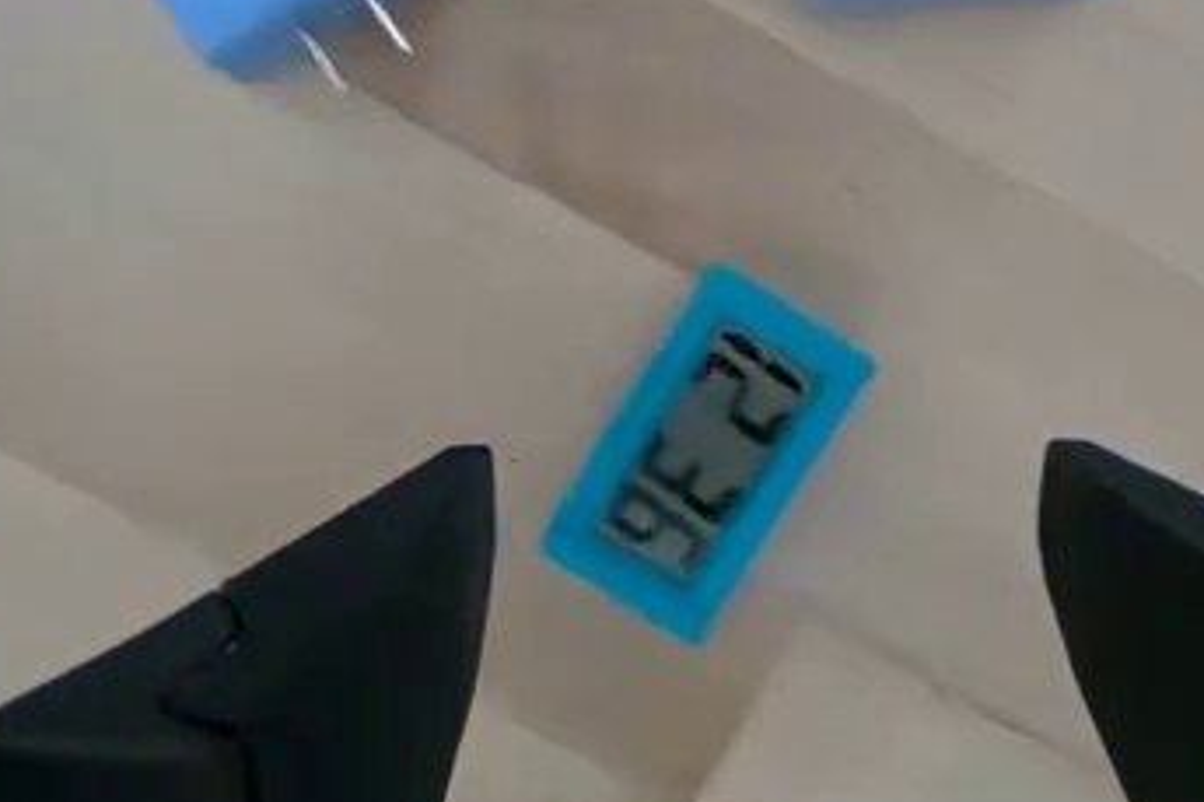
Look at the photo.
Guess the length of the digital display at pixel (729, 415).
Roughly 0.044 meters.
